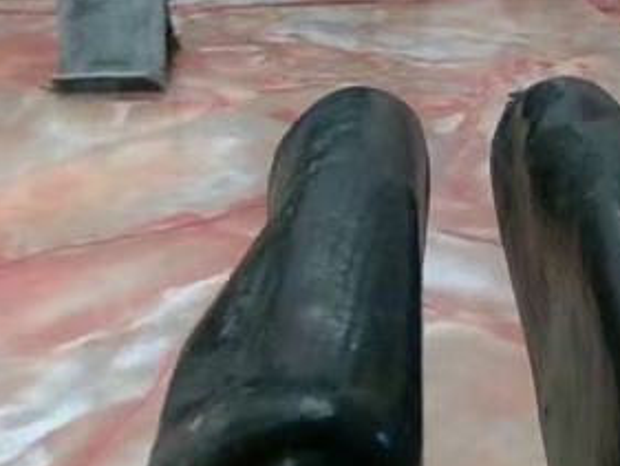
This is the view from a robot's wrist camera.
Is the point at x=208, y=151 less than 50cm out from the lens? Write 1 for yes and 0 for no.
1

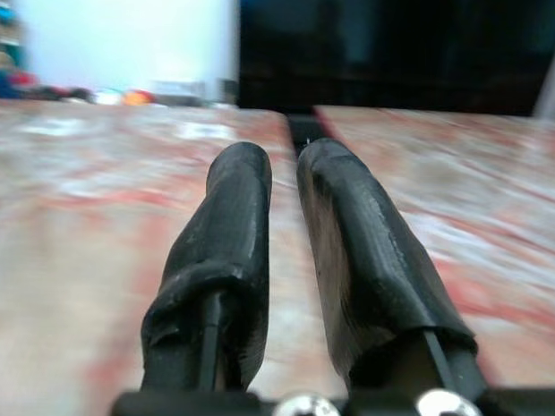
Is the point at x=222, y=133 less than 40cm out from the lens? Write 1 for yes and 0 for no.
0

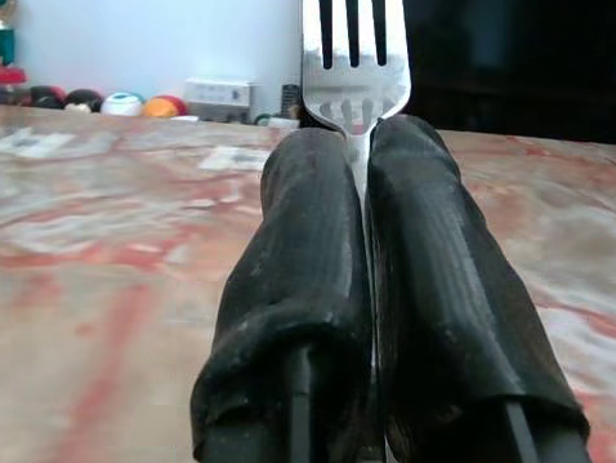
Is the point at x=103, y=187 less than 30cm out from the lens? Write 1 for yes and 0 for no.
0

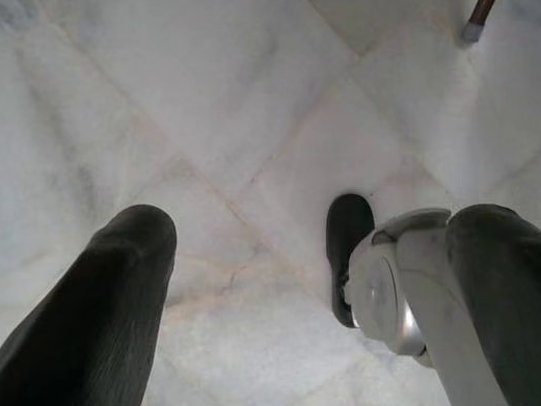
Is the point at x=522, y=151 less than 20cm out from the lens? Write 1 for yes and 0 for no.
0

